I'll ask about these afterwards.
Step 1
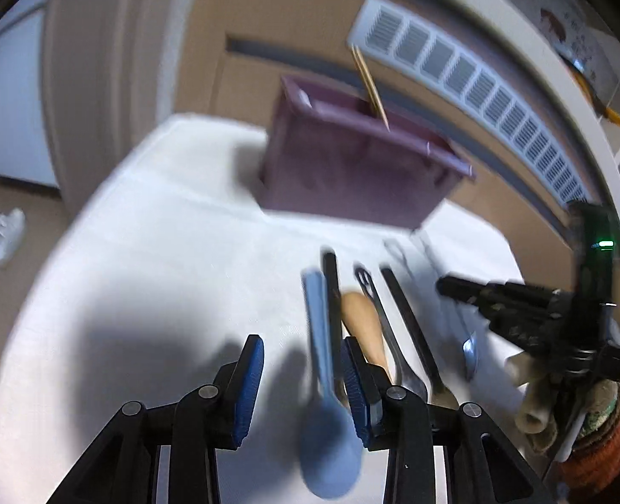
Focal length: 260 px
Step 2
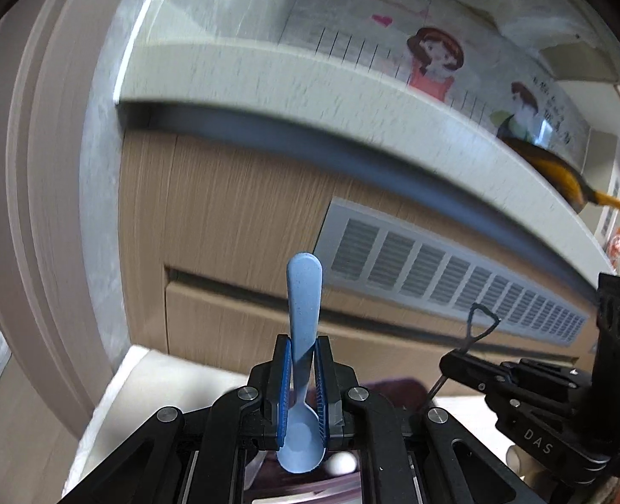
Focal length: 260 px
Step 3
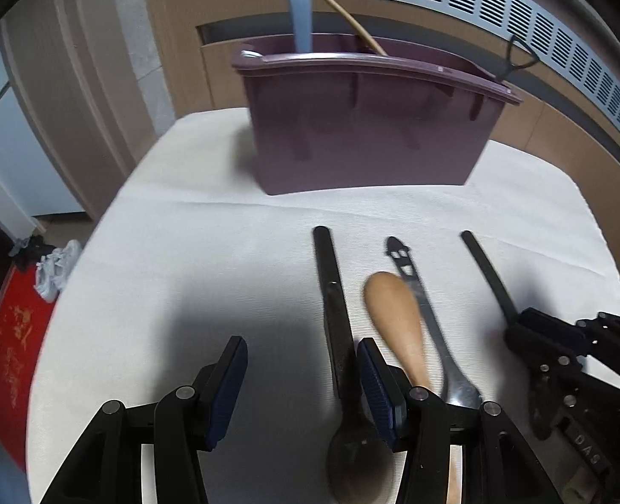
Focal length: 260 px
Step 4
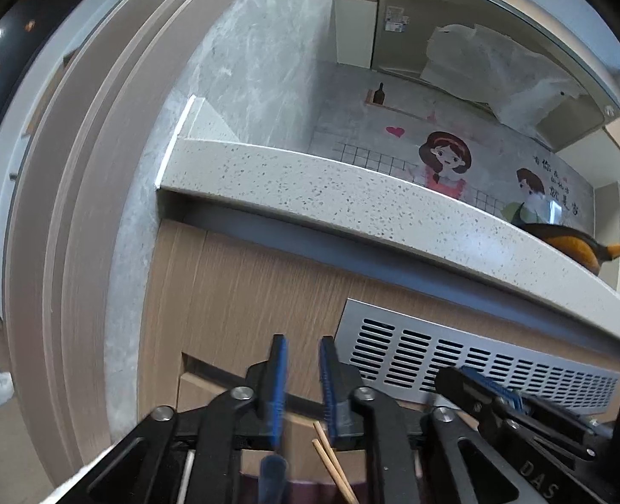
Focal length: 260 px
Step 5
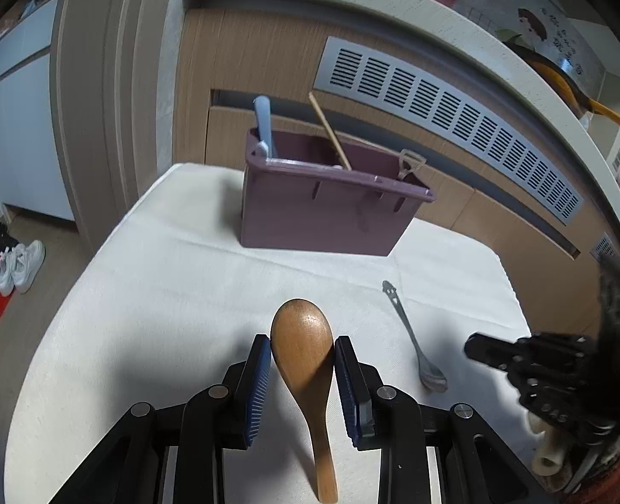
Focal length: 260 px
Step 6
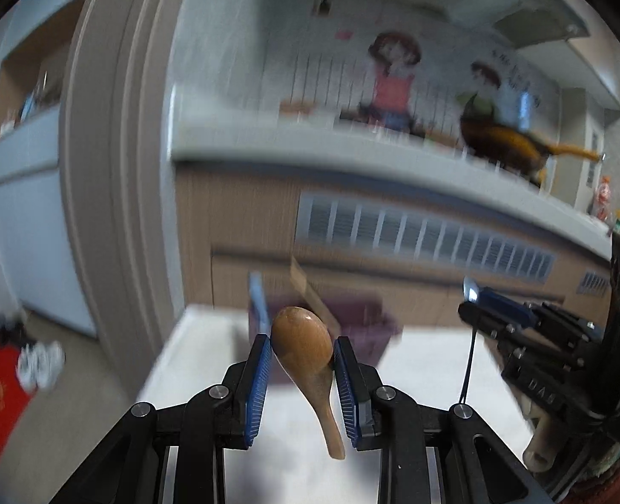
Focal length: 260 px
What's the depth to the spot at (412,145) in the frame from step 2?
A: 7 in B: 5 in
A: 7 in

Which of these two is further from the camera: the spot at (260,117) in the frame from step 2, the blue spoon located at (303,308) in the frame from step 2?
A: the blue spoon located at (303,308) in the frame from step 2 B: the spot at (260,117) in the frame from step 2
B: the spot at (260,117) in the frame from step 2

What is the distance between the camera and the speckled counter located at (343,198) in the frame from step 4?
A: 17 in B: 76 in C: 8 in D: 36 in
C: 8 in

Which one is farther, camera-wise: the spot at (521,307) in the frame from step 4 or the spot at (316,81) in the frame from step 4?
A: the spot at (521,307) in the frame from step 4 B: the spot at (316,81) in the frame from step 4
B: the spot at (316,81) in the frame from step 4

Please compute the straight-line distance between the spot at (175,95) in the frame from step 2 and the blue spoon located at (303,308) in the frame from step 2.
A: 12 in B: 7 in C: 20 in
B: 7 in

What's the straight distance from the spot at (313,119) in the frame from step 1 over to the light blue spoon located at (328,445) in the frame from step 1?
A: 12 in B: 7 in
B: 7 in

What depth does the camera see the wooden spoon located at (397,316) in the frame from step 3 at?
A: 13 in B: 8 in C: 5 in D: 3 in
C: 5 in

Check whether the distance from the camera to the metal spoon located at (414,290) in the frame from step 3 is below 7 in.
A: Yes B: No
A: Yes

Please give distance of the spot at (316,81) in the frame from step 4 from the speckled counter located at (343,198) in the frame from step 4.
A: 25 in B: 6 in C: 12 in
A: 25 in

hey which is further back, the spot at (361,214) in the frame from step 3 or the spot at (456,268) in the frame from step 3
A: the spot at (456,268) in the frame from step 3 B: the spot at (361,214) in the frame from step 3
B: the spot at (361,214) in the frame from step 3

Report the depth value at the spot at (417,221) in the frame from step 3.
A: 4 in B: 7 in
B: 7 in

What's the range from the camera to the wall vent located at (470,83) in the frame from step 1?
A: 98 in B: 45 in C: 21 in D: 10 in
D: 10 in

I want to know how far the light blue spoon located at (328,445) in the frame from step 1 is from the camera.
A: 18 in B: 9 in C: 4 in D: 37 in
C: 4 in

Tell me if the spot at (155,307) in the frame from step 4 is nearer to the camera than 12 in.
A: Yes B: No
A: Yes

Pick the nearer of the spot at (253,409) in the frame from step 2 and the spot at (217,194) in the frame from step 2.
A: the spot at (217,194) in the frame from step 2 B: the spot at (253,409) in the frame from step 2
B: the spot at (253,409) in the frame from step 2

